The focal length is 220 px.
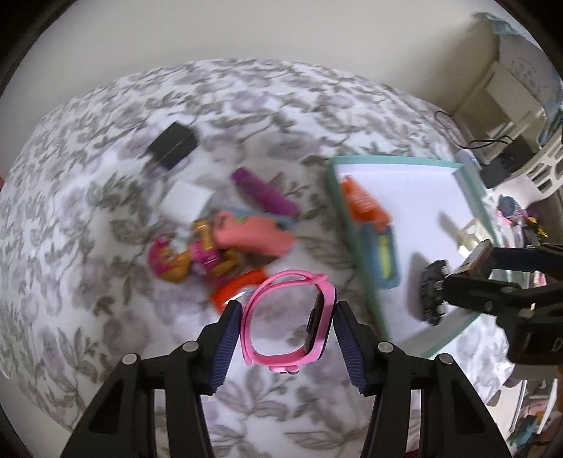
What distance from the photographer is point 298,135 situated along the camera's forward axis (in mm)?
258

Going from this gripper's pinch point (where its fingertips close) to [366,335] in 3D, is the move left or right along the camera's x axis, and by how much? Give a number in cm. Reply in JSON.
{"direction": "right", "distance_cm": 3.4}

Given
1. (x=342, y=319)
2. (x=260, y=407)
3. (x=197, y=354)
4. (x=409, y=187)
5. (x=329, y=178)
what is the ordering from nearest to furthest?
(x=197, y=354), (x=342, y=319), (x=260, y=407), (x=329, y=178), (x=409, y=187)

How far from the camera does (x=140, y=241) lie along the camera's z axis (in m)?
0.19

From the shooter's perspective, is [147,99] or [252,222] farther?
[147,99]

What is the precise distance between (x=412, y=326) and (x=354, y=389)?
93mm

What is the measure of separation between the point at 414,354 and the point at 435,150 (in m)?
0.35

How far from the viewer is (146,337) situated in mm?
163

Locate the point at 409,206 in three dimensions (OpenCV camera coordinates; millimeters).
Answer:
(163, -54, 247)

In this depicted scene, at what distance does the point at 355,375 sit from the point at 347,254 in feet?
0.50

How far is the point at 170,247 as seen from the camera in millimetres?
178

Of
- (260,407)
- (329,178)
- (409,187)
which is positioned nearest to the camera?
(260,407)

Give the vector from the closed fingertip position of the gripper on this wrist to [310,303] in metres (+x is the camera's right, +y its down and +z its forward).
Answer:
(0.024, 0.016, 0.066)

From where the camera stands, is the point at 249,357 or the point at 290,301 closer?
the point at 249,357

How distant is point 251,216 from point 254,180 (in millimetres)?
50

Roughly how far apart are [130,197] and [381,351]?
274 millimetres

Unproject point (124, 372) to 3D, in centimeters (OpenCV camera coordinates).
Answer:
(-5.9, 4.6, 5.3)

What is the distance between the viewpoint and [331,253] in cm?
21.4

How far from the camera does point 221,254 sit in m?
0.18

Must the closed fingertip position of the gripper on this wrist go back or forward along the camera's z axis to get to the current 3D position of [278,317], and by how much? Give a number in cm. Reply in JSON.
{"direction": "forward", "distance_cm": 5.8}

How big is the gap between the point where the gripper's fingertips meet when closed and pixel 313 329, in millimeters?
26

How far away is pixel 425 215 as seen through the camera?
0.25m

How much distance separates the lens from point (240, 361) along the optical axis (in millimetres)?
171

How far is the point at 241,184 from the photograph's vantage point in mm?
214

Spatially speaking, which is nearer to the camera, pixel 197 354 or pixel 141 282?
pixel 197 354

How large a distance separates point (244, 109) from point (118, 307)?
0.982ft

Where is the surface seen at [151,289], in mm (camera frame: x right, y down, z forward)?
(-130, 40, 178)
